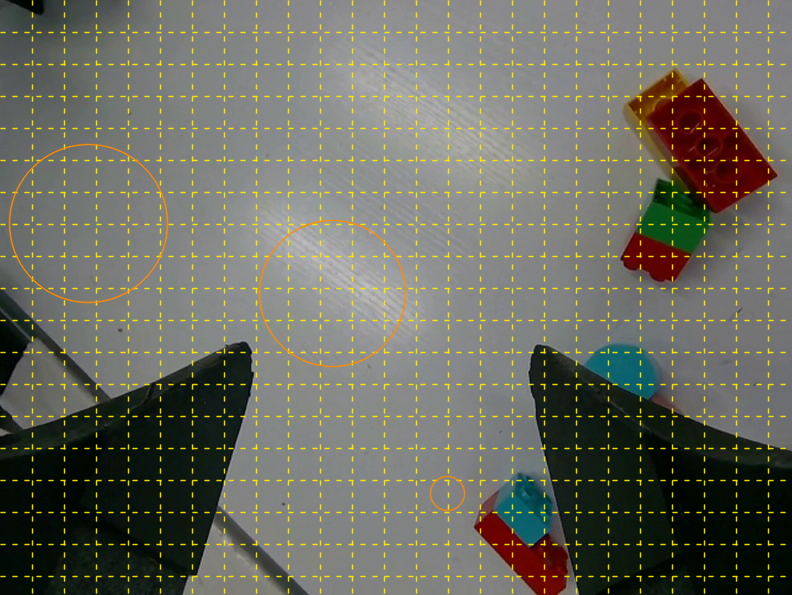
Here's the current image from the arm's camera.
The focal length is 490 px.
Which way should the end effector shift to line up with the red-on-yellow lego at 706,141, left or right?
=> Right.
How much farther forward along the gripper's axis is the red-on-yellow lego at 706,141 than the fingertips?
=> Around 145 millimetres.
